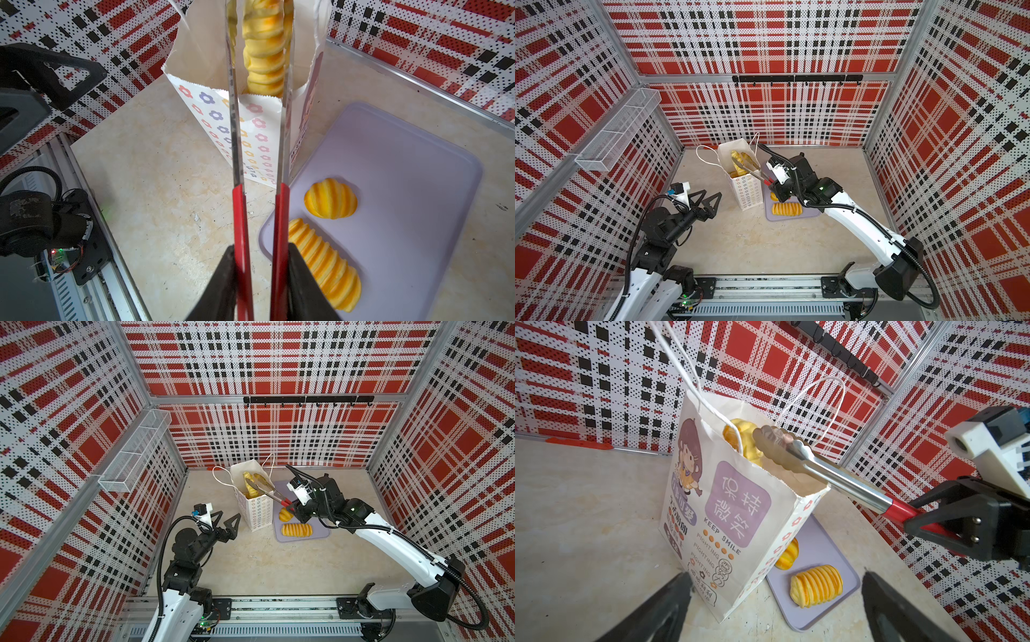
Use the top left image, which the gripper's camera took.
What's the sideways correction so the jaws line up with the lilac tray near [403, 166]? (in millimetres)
right 286 millimetres
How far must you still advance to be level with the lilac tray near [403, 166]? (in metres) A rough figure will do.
about 0.25 metres
